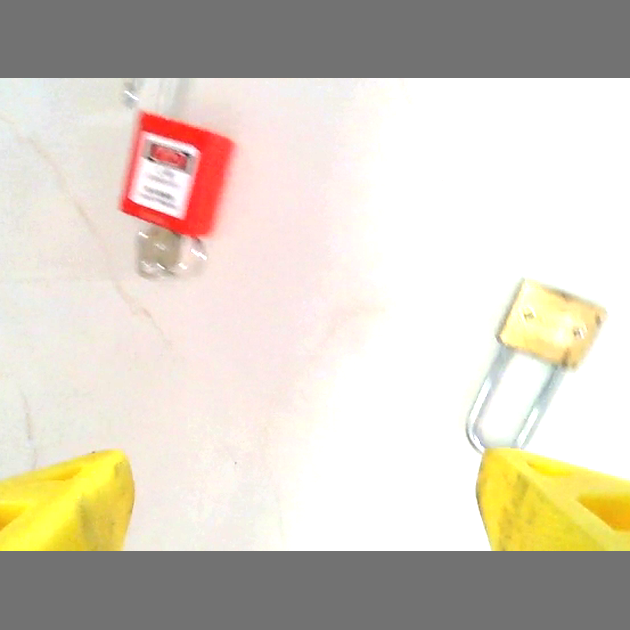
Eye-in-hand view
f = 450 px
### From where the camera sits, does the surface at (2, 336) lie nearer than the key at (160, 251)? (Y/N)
N

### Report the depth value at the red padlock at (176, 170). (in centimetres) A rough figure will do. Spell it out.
nineteen centimetres

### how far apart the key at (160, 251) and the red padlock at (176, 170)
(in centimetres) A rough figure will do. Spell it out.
four centimetres

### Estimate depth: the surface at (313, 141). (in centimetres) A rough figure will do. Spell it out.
nineteen centimetres

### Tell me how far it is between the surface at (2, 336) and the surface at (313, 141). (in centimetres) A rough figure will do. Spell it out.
twenty-two centimetres

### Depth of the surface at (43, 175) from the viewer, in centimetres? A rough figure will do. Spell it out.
twenty-three centimetres

